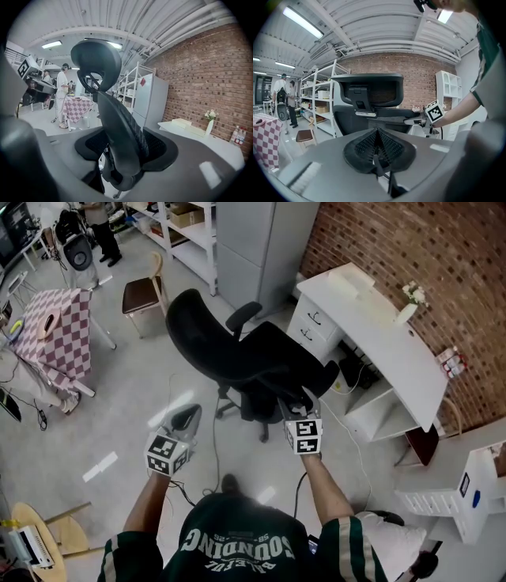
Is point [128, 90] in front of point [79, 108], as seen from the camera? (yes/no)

no

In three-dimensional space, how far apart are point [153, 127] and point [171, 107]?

approx. 0.61 m

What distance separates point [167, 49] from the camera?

approx. 1.24 m

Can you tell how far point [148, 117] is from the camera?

approx. 1.10 m

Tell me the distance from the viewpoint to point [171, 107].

approx. 1.12 m

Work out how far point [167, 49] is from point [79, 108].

approx. 2.79 m

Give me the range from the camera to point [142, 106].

approx. 1.23 m

